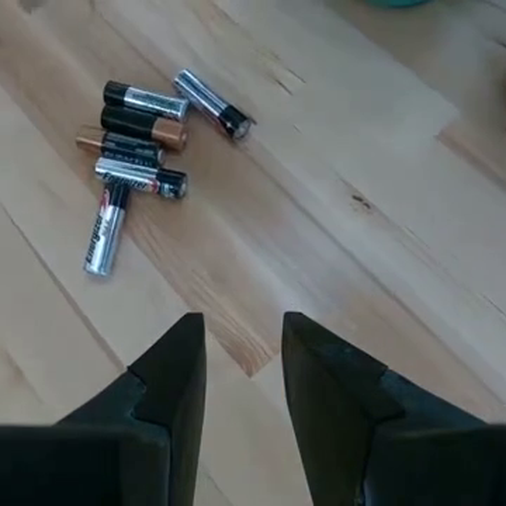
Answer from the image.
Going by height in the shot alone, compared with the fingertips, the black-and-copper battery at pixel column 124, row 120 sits higher.
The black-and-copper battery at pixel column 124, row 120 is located 17.6 cm from the end effector's fingertips.
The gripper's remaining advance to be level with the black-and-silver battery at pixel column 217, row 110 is 16.0 cm.
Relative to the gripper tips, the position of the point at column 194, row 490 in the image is lower.
